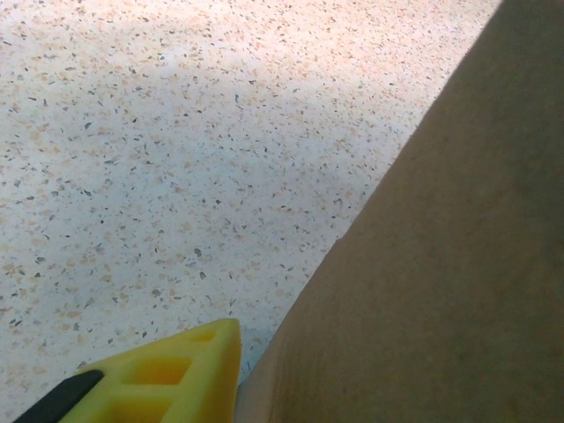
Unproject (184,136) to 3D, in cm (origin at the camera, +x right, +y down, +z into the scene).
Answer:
(-5.5, -4.3, 19.5)

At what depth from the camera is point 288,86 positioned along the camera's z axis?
0.760 feet

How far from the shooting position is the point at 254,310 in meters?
0.165

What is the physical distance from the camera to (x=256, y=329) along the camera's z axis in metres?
0.162

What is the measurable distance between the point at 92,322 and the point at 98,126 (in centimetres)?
10.2

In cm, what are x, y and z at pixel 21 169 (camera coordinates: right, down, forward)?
(-12.6, -2.0, 16.4)

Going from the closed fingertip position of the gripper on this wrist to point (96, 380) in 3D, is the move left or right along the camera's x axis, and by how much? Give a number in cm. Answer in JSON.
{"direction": "left", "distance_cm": 3.4}

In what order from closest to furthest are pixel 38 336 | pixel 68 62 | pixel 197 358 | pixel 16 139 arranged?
1. pixel 197 358
2. pixel 38 336
3. pixel 16 139
4. pixel 68 62

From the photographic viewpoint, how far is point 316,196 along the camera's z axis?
201mm

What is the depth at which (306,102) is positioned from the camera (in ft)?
0.753

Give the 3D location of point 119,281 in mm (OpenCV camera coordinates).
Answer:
(-74, 32, 155)

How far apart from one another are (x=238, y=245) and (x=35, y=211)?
0.095 metres

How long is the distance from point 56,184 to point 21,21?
0.362 feet

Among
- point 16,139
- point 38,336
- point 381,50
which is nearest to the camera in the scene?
point 38,336

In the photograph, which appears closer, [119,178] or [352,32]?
[119,178]

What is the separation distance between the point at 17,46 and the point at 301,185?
0.178 meters

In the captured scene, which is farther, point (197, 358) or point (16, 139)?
point (16, 139)

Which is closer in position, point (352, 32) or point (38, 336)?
point (38, 336)

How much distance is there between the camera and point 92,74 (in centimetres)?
19.6

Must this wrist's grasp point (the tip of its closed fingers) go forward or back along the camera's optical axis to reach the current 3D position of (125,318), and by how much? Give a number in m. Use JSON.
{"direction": "forward", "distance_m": 0.056}

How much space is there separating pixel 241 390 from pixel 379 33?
0.282m

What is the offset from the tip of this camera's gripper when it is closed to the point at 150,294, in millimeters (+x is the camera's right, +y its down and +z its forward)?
(-61, 4, 63)

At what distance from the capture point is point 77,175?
6.66 inches

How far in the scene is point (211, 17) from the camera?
0.240m

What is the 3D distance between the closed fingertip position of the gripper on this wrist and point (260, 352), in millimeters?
73

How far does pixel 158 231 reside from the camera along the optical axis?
0.169m

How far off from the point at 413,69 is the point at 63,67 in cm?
24.7
